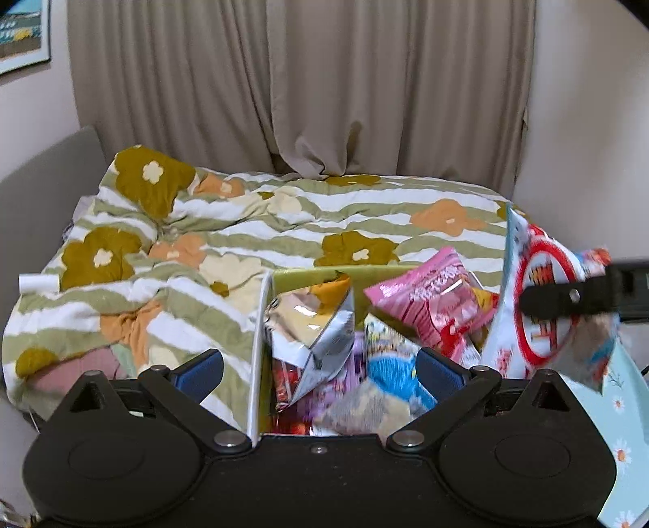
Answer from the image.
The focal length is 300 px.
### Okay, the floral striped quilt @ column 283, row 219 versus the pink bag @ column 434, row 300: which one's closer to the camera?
the pink bag

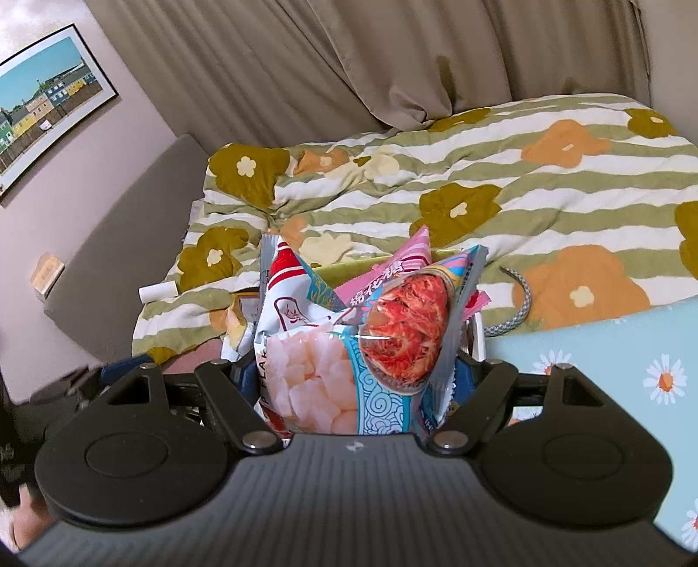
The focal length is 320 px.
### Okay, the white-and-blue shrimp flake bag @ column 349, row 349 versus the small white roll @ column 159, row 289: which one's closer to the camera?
the white-and-blue shrimp flake bag

